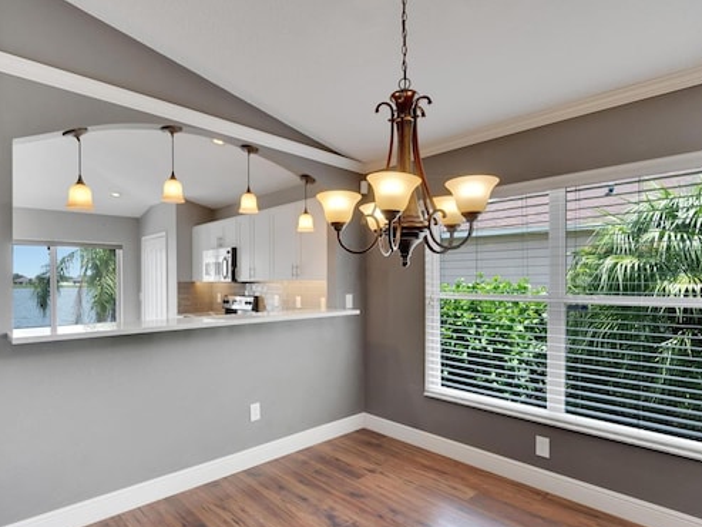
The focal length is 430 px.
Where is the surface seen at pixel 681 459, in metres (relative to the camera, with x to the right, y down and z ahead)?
(1.80, 1.07, 2.35)

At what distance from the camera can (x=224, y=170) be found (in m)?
4.63

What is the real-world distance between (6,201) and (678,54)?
3497 millimetres

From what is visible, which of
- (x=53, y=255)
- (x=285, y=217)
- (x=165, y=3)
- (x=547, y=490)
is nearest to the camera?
(x=165, y=3)

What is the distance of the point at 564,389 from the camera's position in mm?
2830

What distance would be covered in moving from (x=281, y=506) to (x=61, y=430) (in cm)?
135

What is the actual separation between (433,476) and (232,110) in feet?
9.81

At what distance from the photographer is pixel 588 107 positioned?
2.71 meters

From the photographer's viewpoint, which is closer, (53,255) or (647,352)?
(647,352)

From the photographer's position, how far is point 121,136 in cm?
385

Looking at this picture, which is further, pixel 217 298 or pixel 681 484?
pixel 217 298

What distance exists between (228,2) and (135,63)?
0.79 m

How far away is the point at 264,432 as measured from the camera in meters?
3.25

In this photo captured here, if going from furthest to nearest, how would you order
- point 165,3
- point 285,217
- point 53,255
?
1. point 53,255
2. point 285,217
3. point 165,3

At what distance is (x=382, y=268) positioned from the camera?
3.92m

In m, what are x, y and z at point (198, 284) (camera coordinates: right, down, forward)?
(-2.24, 0.31, 6.16)

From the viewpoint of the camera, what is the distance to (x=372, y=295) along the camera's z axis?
158 inches

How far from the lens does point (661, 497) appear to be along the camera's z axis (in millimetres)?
2396

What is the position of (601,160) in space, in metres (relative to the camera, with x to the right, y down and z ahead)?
(1.53, -0.63, 2.68)

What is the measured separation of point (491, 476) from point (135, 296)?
5.77 meters

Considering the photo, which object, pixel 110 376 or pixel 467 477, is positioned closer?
pixel 110 376

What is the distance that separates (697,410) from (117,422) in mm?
3308

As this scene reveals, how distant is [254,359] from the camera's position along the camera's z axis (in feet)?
10.6
